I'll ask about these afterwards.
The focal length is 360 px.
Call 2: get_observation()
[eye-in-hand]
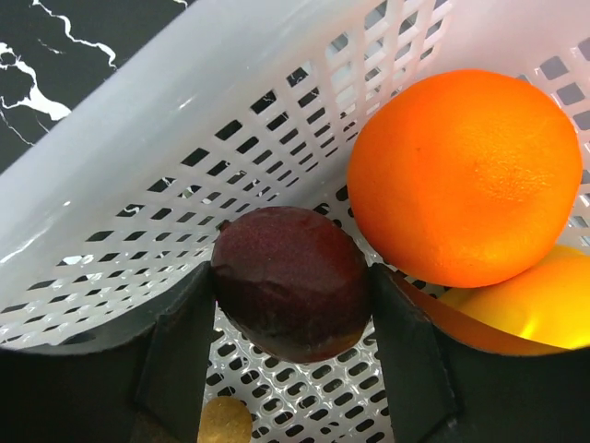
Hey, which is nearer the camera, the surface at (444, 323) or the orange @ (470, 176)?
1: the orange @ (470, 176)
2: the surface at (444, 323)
2
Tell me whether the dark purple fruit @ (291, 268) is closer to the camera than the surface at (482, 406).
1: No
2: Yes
1
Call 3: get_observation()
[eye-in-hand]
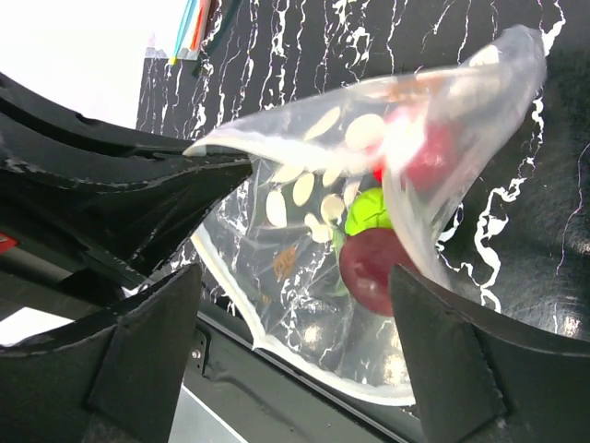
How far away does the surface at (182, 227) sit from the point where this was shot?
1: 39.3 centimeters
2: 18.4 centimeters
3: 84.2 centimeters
2
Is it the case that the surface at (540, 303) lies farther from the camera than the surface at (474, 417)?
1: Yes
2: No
1
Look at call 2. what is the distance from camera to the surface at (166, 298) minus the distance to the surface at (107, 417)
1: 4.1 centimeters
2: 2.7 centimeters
1
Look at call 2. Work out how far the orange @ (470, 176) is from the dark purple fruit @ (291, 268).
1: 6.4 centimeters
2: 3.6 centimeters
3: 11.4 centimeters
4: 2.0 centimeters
1
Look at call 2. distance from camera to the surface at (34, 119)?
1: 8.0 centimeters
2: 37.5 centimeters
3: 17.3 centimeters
3
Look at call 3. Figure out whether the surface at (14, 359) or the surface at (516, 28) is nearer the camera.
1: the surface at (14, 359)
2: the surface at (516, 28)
1
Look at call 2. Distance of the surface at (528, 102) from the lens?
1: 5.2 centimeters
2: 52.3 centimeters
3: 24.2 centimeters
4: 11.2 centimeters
4
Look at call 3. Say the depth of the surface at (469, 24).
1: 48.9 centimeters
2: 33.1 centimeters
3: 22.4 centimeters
2
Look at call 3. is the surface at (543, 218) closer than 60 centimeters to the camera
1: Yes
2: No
1
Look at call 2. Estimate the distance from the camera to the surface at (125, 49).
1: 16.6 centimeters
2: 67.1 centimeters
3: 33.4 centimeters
1
